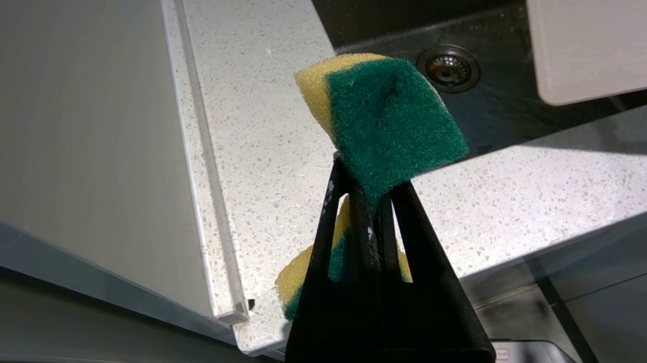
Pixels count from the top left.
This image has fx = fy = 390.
direct distance the bench seen at (260, 156)–the spot at pixel (243, 206):
4.5 cm
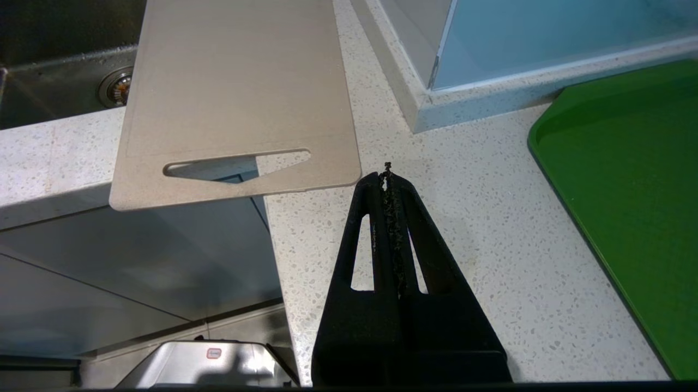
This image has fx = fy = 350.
direct distance the green board seen at (633, 196)–the spot at pixel (66, 336):
111.0 cm
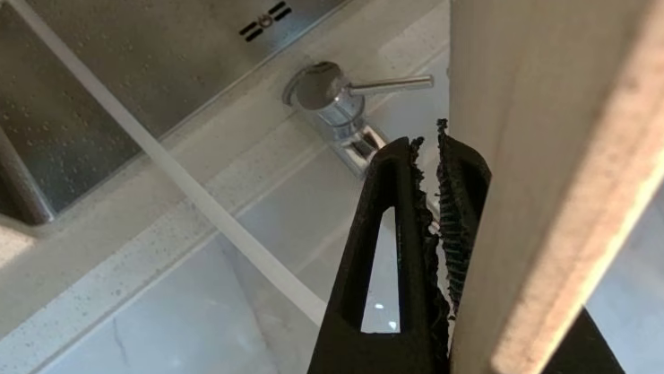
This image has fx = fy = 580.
direct distance the spot at pixel (181, 236)–the faucet lever seen at (391, 85):
24.7 cm
